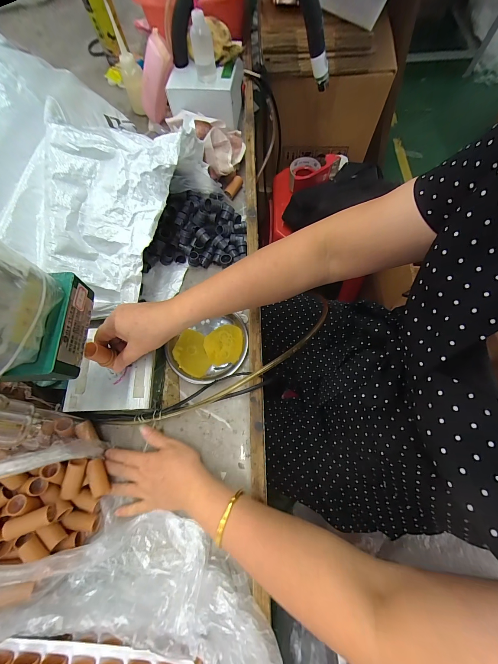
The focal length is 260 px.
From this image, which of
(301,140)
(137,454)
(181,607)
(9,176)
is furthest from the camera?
(301,140)

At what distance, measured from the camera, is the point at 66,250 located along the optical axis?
14.95 inches

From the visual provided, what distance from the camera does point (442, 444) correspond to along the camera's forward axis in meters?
0.18

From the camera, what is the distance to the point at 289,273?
32.6 centimetres

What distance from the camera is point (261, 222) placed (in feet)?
3.60

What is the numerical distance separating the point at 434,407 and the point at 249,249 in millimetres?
369

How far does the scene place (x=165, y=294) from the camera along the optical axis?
459 millimetres

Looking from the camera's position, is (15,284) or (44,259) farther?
(44,259)

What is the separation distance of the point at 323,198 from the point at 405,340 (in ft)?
1.62

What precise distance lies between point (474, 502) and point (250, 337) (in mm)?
301

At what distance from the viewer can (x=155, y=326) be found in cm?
32.7

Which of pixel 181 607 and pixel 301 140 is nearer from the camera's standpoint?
pixel 181 607

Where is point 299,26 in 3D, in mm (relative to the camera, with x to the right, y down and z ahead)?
(114, -698, 596)

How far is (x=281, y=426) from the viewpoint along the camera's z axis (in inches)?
19.22

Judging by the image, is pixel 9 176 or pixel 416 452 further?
pixel 9 176

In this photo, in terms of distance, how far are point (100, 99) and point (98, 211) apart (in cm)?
33.5

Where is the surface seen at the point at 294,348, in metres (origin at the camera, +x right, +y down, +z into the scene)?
(0.069, 0.024, 0.394)

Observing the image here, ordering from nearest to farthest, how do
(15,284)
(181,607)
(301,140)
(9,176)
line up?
(15,284) → (181,607) → (9,176) → (301,140)

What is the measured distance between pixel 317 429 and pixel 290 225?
49.1 cm

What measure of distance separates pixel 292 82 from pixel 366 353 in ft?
2.42

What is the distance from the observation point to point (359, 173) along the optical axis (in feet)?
1.95

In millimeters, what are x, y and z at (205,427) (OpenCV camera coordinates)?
(-64, 142, 389)

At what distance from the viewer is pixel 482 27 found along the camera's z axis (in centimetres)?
127.9
